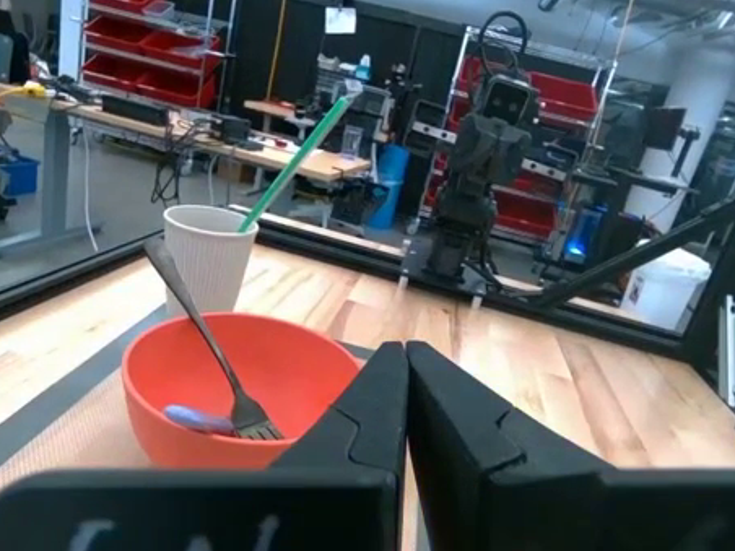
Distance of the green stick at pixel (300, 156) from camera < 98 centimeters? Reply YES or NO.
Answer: YES
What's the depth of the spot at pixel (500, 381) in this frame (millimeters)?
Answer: 550
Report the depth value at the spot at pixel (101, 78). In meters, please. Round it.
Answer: 4.60
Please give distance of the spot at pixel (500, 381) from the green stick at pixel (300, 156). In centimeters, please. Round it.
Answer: 31
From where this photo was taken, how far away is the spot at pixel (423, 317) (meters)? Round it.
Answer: 0.66
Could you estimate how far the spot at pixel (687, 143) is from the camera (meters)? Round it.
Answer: 3.45
